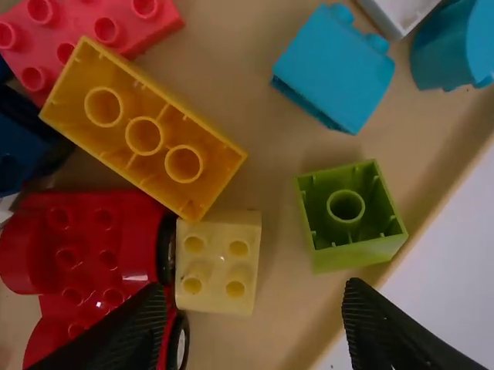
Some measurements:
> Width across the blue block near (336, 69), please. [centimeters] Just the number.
3.3
